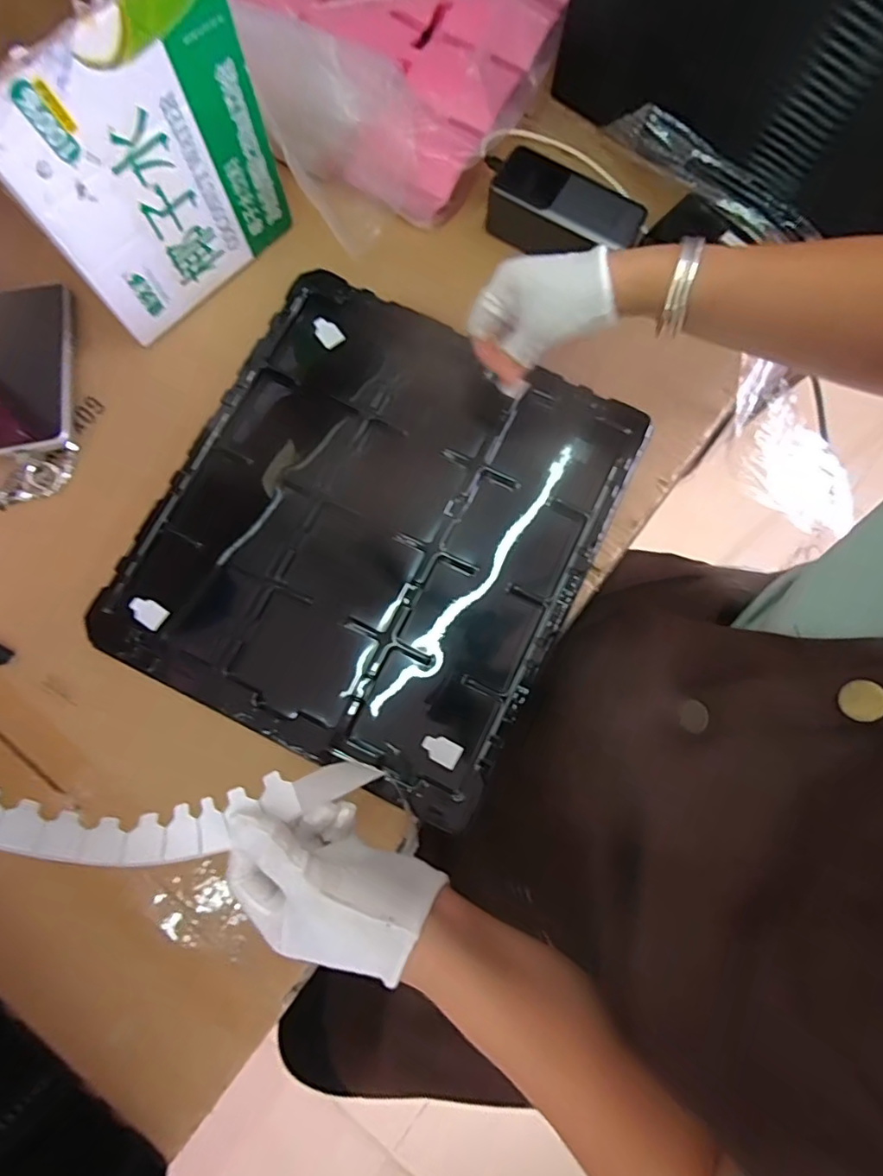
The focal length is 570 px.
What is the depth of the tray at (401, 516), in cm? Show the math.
Endpoints: (462, 335), (262, 737)
Physical size ≈ 37.1 cm
Size in pixels = sqrt((462 - 262)^2 + (737 - 335)^2) = 449 px
Distance from the camera = focal length * physical size / size in pixels = 570 * 37.1 / 449 = 47.1 cm
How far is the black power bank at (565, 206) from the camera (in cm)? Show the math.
Endpoints: (493, 175), (635, 245)
Physical size ≈ 14.0 cm
Size in pixels = sqrt((635 - 493)^2 + (245 - 175)^2) = 158 px
Distance from the camera = focal length * physical size / size in pixels = 570 * 14.0 / 158 = 50.5 cm
